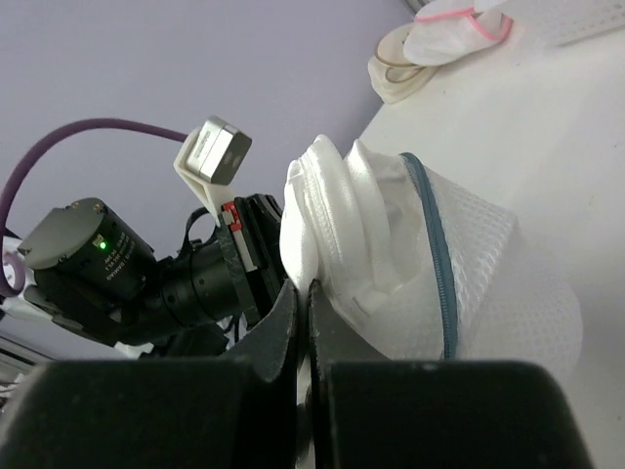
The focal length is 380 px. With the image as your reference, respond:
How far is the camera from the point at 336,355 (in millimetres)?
80

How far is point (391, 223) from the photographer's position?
15.4 cm

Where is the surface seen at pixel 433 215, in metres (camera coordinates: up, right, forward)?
(0.008, 0.049, 0.152)

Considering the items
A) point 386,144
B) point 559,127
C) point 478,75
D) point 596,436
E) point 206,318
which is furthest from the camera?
point 386,144

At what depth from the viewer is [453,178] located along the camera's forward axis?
455mm

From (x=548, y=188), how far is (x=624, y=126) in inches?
2.87

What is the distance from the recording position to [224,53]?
716 millimetres

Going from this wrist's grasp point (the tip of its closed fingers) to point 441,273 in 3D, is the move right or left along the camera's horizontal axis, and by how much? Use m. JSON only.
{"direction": "right", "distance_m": 0.050}

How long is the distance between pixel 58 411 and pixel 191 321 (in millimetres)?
262

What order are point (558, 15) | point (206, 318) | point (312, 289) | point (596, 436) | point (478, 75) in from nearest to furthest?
point (312, 289)
point (596, 436)
point (206, 318)
point (558, 15)
point (478, 75)

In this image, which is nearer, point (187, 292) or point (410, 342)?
point (410, 342)

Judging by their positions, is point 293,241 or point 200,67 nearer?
point 293,241

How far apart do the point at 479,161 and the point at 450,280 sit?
344 mm

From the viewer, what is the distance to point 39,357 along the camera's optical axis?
0.719m

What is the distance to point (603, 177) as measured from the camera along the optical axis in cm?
30.2

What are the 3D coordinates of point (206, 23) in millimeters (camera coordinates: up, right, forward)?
(388, -191, 695)

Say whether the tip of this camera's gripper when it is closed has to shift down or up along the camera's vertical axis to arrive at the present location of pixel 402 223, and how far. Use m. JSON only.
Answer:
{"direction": "up", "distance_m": 0.026}

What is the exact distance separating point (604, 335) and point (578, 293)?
3.6 centimetres

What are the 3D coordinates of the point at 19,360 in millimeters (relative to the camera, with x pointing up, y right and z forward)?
(-232, -542, 702)

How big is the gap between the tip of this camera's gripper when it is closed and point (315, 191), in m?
0.038

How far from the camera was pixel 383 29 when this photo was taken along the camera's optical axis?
81.6 centimetres

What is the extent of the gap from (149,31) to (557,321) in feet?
2.465

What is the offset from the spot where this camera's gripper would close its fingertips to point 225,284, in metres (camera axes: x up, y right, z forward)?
(-0.013, -0.057, 0.115)

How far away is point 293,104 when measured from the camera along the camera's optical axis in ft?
2.561

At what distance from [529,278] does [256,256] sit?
0.523 feet

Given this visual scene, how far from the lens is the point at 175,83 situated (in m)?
0.697

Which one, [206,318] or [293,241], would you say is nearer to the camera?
[293,241]
